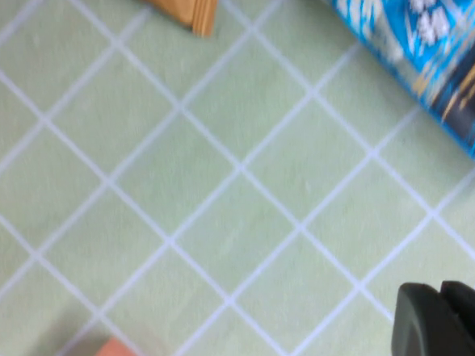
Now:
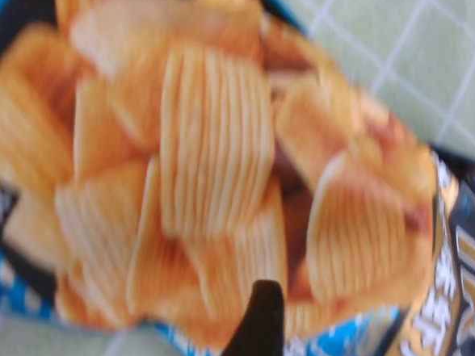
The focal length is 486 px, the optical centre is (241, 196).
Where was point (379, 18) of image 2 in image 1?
out of view
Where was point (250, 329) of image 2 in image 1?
on the gripper
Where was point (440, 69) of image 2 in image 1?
out of view
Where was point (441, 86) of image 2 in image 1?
out of view
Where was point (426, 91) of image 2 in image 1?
out of view
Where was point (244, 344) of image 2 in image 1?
on the gripper
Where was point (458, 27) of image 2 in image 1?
out of view
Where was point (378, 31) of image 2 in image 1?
out of view
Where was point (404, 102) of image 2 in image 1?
out of view
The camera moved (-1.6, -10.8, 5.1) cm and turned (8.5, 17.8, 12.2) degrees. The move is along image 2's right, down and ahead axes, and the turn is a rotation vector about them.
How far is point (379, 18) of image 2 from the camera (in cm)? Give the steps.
In image 1: out of view, so can't triangulate
Estimated depth: about 25.4 cm
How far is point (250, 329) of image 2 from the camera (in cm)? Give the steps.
In image 1: it moves with the camera, so can't triangulate
Estimated depth: about 8.8 cm
